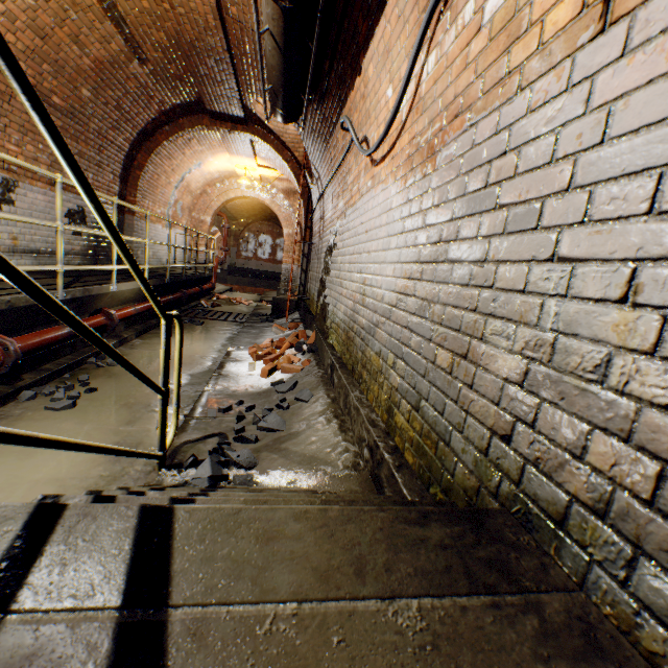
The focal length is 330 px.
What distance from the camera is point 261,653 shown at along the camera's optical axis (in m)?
0.55

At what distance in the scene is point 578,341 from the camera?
822mm

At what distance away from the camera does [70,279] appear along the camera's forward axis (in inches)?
195

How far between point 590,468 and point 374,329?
182 centimetres

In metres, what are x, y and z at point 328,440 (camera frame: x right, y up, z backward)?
(-0.04, -0.77, -2.40)

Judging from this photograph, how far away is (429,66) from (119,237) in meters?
1.82

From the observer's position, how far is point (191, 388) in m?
4.07

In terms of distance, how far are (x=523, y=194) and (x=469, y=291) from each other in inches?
15.1

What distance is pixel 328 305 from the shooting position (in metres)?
4.76

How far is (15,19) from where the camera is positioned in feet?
12.8

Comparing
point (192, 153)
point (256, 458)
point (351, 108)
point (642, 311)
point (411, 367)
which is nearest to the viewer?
point (642, 311)

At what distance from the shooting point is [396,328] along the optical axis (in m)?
2.07

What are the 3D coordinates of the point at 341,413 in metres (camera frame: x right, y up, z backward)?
(0.06, -0.66, -2.77)

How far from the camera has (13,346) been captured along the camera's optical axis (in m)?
3.15

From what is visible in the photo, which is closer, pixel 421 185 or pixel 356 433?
pixel 421 185

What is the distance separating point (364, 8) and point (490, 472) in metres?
3.40

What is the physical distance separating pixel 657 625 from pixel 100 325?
581 cm

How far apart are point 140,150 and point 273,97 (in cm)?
544

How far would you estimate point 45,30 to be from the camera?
4.26 m

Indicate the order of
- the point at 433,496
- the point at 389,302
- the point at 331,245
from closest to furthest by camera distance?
the point at 433,496
the point at 389,302
the point at 331,245

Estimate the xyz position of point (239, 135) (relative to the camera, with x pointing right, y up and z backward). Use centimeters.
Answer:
(-234, 493, -827)

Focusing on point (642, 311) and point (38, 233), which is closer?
point (642, 311)

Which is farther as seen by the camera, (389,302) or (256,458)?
(256,458)
